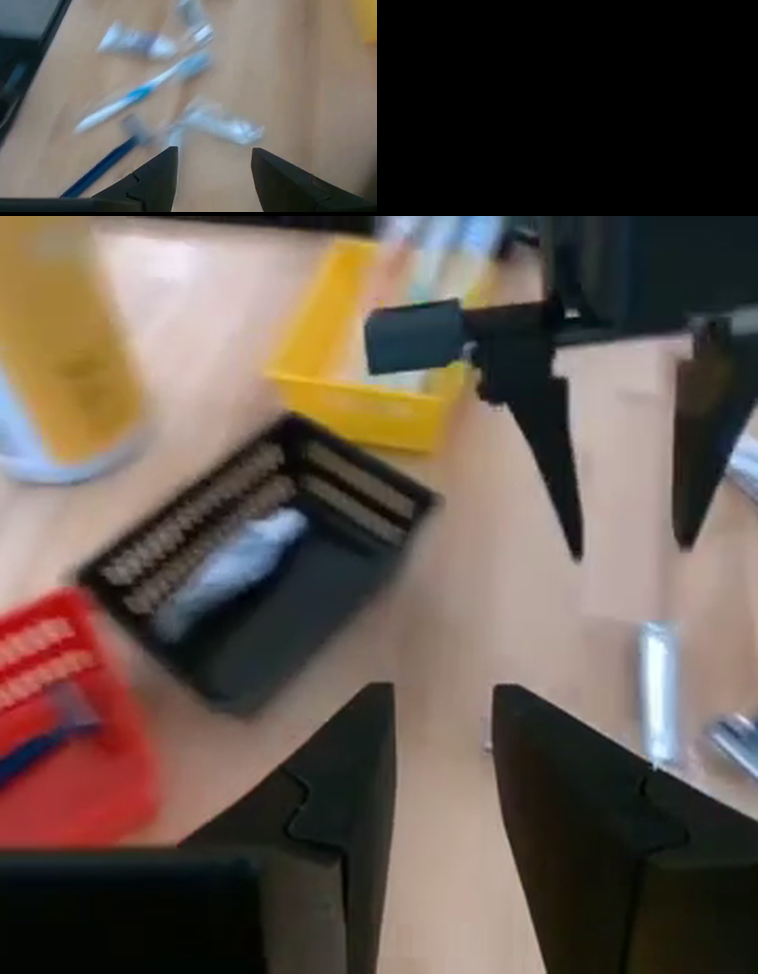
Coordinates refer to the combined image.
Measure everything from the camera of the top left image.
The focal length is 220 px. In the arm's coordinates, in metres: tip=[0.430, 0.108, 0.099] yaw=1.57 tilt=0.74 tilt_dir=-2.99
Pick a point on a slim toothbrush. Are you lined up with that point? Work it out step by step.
Slim toothbrush: at (142, 92)
Where the gripper would land if lowered straight down: (226, 177)
Gap right in the image ~ -0.086 m
Gap up in the image ~ 0.090 m
Image right, in the arm's axes = (cos(yaw), sin(yaw)) = (cos(1.57), sin(1.57)) = (0.001, 1.000)
Image up, in the arm's axes = (-sin(yaw), cos(yaw)) = (-1.000, 0.001)
Move = gap right * image right + gap up * image up = -0.086 * (0.001, 1.000) + 0.090 * (-1.000, 0.001) = (-0.090, -0.086) m
Target = tip + move = (0.430, 0.108) + (-0.090, -0.086) = (0.340, 0.022) m
Length of the move = sqrt((-0.090)**2 + (-0.086)**2) = 0.124 m
Lined up (within 0.02 m)? 0.124 >= 0.02, so no
